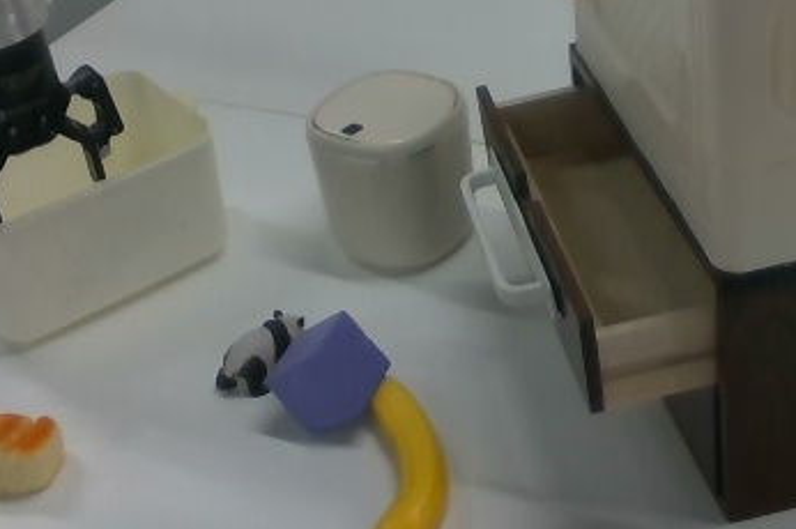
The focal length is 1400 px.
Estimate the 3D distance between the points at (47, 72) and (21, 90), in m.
0.027
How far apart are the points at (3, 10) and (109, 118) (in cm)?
15.5
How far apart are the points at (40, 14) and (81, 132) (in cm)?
11.8
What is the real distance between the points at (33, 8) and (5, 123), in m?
0.106
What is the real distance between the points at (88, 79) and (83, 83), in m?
0.008
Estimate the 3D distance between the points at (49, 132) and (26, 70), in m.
0.077
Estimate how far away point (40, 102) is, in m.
1.127
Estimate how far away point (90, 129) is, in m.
1.176
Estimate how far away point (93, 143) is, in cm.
117.0
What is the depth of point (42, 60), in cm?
109.3
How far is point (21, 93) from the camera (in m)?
1.085
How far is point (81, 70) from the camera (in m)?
1.154
